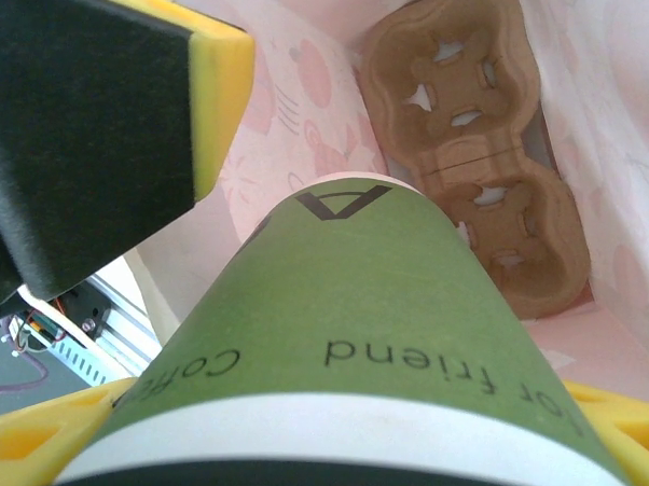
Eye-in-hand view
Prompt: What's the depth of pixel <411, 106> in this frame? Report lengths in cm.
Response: Approximately 31.0 cm.

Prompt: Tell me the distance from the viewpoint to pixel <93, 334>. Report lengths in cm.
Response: 46.9 cm.

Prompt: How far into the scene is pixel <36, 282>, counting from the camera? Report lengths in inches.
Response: Approximately 3.1 in.

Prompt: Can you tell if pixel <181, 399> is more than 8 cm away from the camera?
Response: No.

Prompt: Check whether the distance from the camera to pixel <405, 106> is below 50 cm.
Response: Yes.

